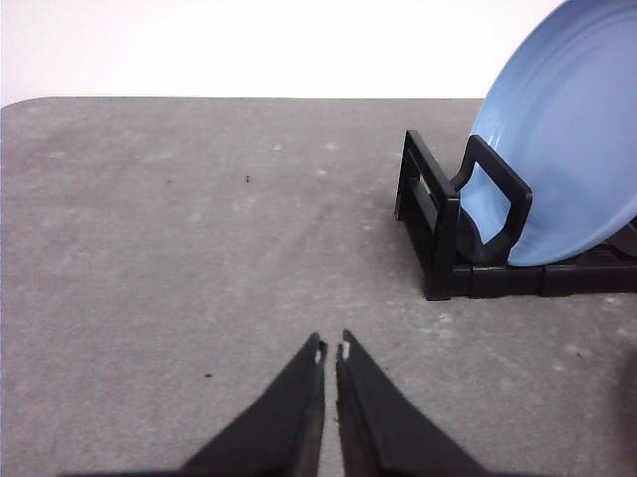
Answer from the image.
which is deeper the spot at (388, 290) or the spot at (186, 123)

spot at (186, 123)

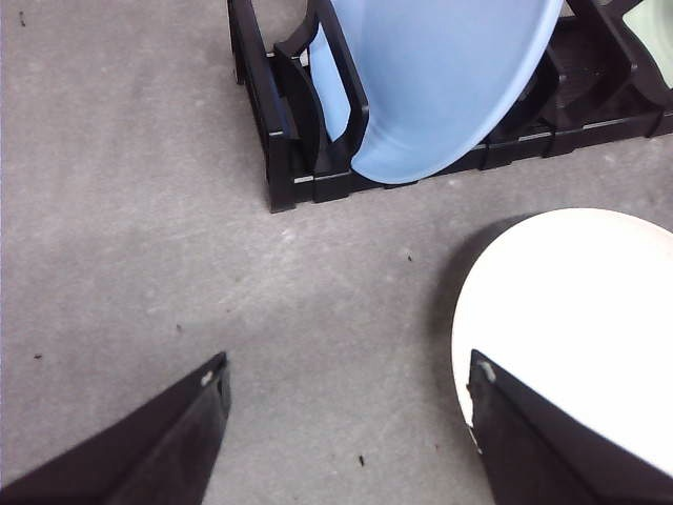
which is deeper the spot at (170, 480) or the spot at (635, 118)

spot at (635, 118)

